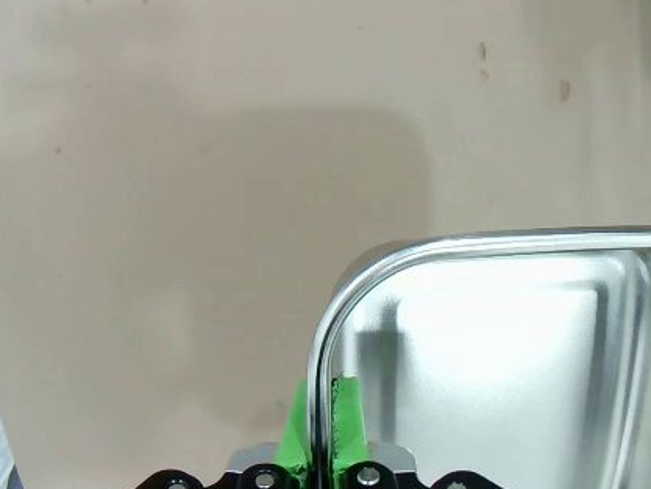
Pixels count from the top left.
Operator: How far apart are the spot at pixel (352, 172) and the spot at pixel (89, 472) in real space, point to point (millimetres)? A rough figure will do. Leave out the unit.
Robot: 271
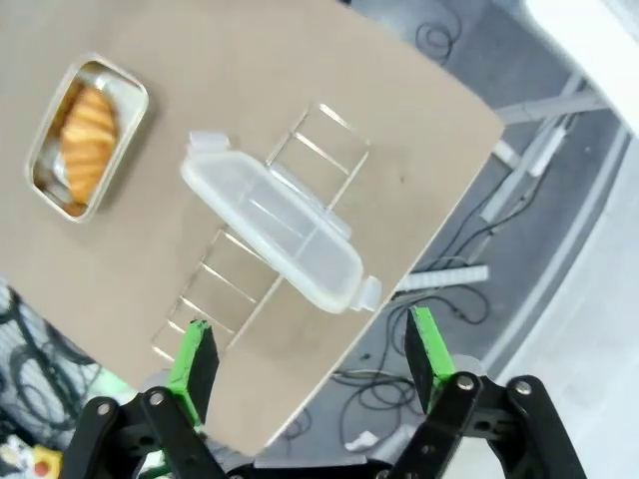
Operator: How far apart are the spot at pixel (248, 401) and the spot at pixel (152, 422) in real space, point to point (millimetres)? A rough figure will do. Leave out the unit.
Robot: 428
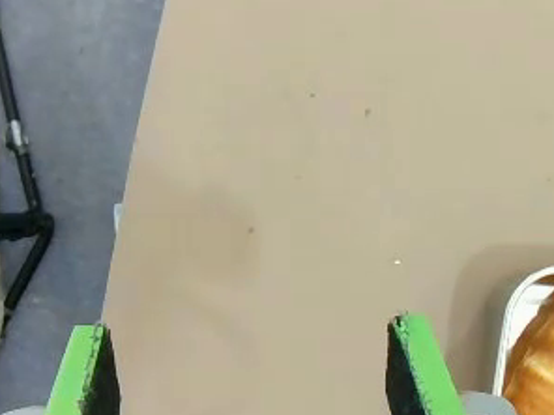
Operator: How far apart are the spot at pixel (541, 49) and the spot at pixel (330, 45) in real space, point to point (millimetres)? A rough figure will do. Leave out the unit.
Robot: 135
